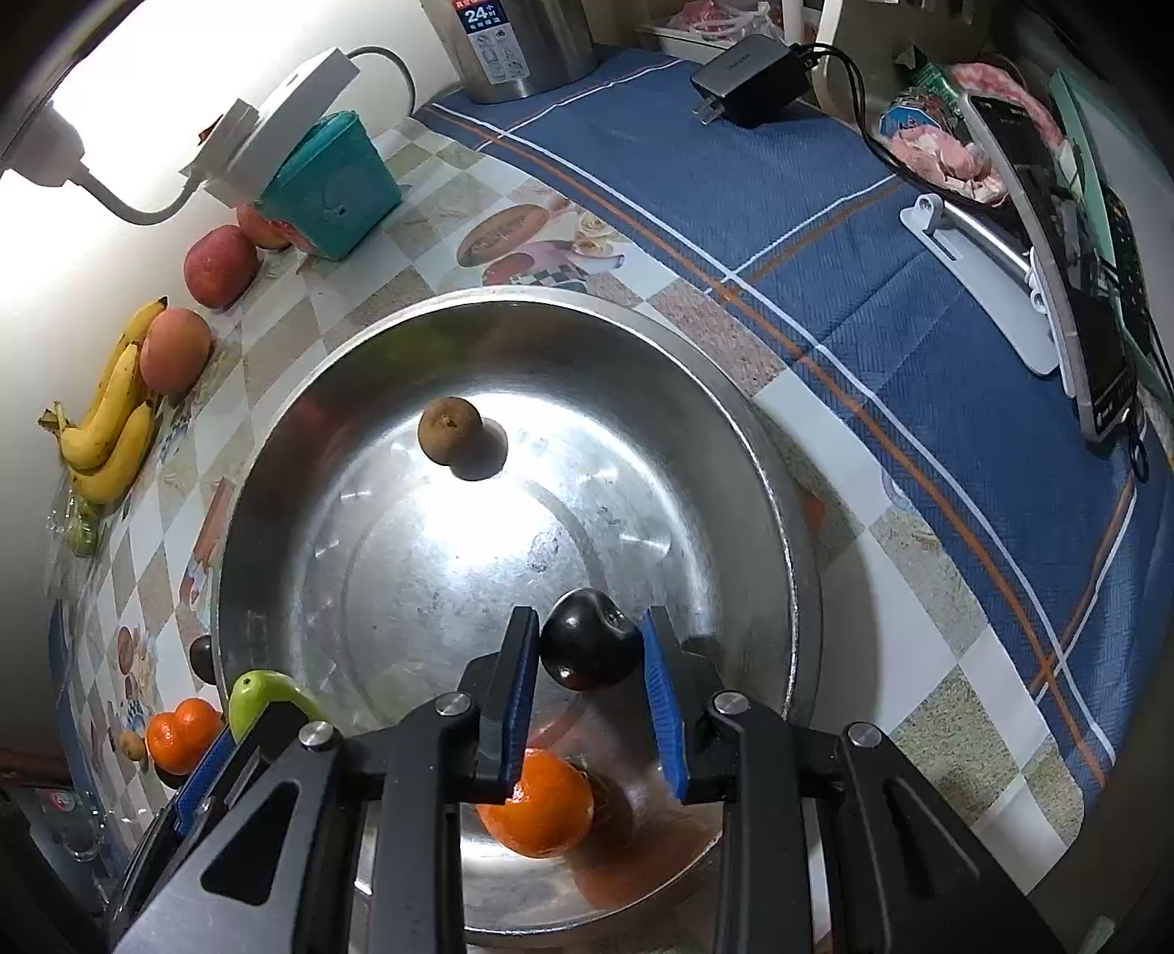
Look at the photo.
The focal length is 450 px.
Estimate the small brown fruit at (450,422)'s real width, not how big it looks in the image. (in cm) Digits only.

2.4

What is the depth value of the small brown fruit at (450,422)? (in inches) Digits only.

5.9

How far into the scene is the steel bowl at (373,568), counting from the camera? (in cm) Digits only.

16.8

